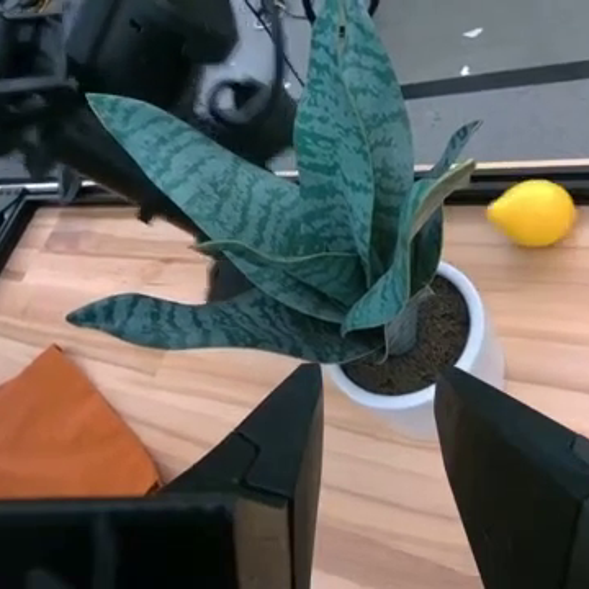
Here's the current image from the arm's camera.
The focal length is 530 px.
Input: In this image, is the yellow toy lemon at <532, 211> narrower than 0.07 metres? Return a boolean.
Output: True
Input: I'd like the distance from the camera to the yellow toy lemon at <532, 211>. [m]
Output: 0.341 metres
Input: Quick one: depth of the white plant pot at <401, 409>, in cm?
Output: 28.1 centimetres
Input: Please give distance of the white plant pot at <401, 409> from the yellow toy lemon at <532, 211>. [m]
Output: 0.160 metres
